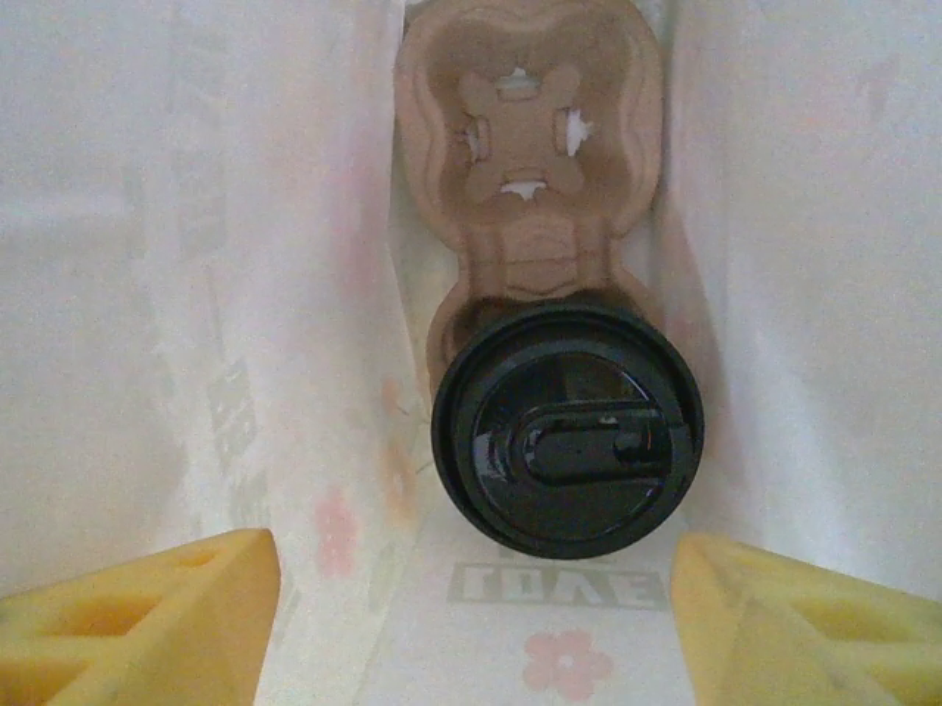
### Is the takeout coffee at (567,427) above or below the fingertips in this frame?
Above.

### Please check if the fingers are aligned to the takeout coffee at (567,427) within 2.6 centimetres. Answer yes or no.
No.

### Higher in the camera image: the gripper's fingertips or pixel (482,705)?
The gripper's fingertips.

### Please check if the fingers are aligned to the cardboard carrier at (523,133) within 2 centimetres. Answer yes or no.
No.

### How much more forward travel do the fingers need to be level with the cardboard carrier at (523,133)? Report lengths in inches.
8.9 inches.

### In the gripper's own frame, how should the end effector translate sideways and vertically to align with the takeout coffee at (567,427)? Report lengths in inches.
1.1 inches right, then 1.1 inches down.

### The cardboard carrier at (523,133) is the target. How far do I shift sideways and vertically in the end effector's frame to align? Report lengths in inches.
0.9 inches right, then 1.7 inches up.

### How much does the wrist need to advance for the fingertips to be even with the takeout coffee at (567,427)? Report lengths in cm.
7.9 centimetres.

